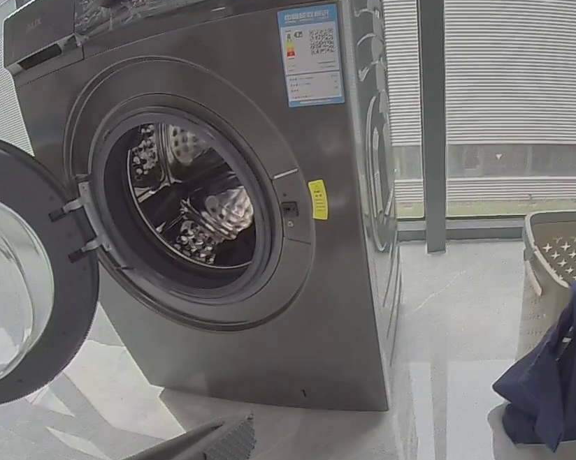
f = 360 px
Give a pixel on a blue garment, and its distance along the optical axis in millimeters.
(567, 371), 389 millimetres
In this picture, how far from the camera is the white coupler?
White coupler not visible
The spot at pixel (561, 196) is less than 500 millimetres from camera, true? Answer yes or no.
No
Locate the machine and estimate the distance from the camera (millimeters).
(342, 161), 436 millimetres
